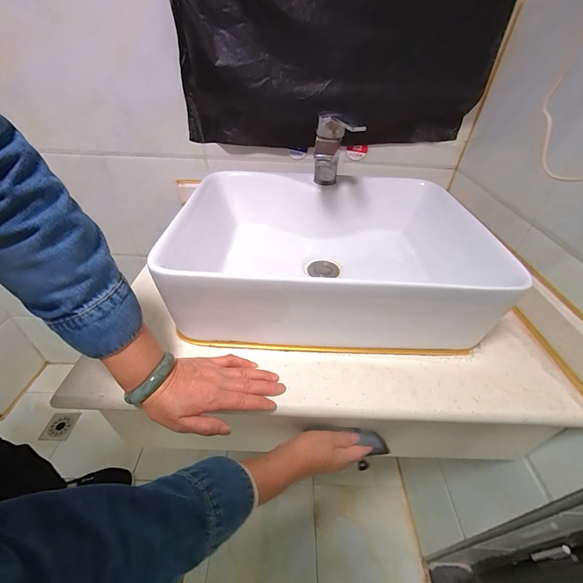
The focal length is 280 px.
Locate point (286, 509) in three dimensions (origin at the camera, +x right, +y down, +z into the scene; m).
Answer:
(-0.015, 0.702, 0.912)

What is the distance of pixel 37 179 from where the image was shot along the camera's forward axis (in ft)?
0.756

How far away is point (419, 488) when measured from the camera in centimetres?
85.5

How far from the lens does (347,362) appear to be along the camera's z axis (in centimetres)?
40.4

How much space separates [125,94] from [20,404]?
3.977ft

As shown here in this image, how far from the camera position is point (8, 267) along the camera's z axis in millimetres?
237

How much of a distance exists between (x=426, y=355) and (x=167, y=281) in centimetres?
37.0

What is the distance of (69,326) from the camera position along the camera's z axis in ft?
0.881

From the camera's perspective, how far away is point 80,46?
1.854ft

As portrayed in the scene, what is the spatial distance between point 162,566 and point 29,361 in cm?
136.7

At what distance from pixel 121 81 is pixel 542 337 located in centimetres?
92.8

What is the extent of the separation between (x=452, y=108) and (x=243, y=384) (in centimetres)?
71.2

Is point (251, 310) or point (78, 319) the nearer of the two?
point (78, 319)

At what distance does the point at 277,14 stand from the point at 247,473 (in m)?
0.725

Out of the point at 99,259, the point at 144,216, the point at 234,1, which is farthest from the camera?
the point at 144,216

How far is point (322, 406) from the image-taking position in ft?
1.156

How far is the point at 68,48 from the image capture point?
565 millimetres

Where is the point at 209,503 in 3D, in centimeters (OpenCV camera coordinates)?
(-7.8, 20.1, 26.8)

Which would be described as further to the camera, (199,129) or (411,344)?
(199,129)

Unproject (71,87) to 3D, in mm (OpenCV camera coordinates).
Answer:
(-467, -432, 603)

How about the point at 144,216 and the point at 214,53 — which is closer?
the point at 214,53

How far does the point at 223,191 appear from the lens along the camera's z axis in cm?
59.5

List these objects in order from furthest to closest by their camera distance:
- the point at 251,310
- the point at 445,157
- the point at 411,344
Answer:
the point at 445,157 → the point at 411,344 → the point at 251,310
